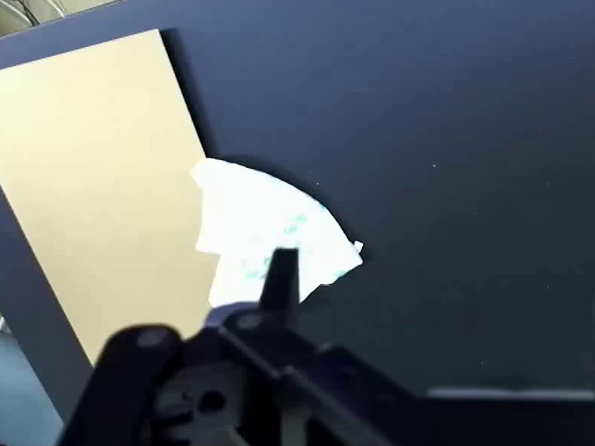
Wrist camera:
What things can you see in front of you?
I can see a white cloth, a flat tan rectangle, a dark tabletop and part of my black gripper.

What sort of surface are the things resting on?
They are resting on a dark, smooth, flat surface that looks like a tabletop.

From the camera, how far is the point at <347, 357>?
approx. 3.8 inches

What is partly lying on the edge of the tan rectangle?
The white cloth

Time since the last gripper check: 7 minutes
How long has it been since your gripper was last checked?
7 minutes

